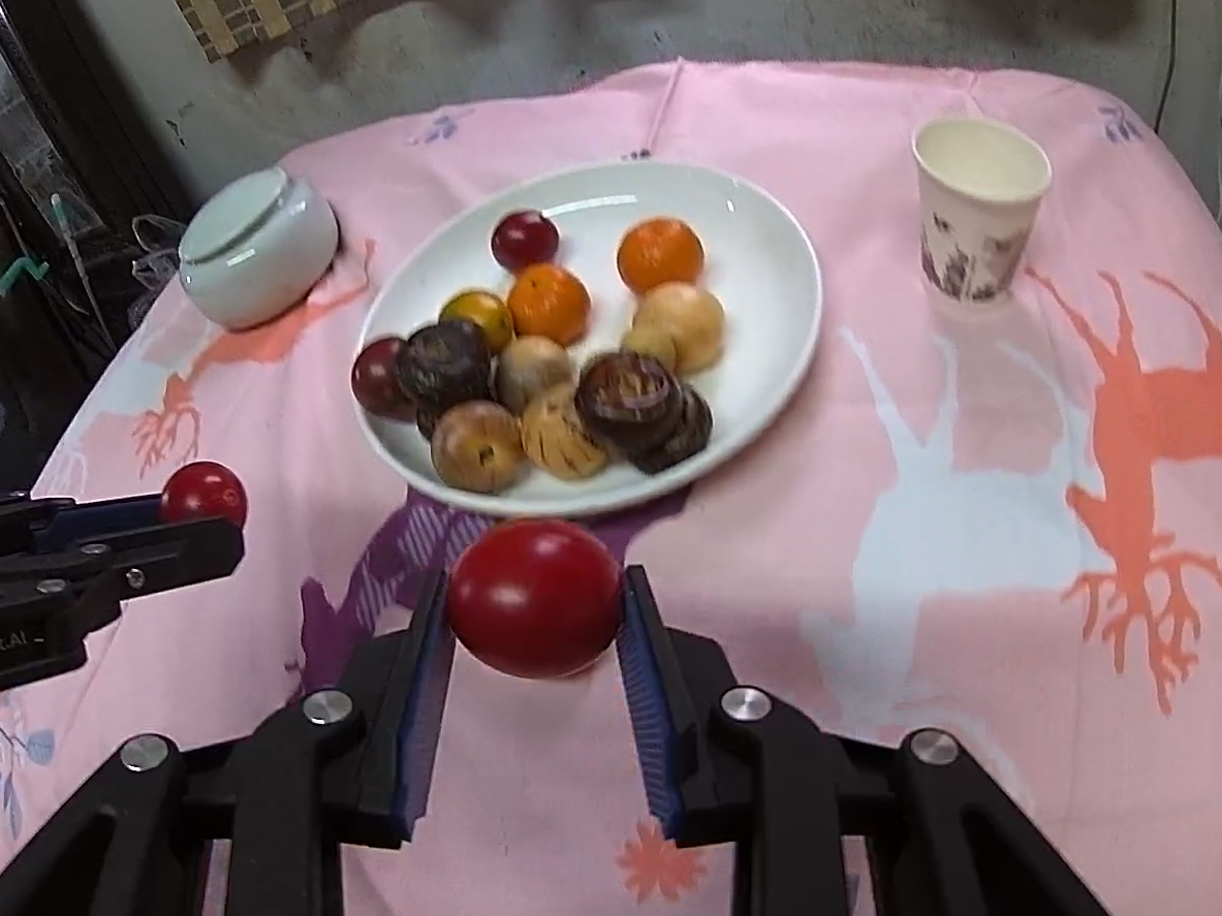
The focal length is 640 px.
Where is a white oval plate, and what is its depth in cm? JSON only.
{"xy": [762, 271], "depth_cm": 32.2}
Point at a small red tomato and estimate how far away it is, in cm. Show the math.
Pixel: (533, 601)
Endpoints: (447, 598), (621, 598)
Span in the image = 621 − 447 = 174 px
Physical span ≈ 3.2 cm
Distance from the camera = focal length × physical span ÷ span in the image = 640 × 3.2 ÷ 174 = 11.8 cm
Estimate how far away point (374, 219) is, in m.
0.481
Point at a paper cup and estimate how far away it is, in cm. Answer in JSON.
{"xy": [987, 178], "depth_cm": 24.5}
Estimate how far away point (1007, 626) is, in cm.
18.7
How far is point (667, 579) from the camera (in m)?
0.253
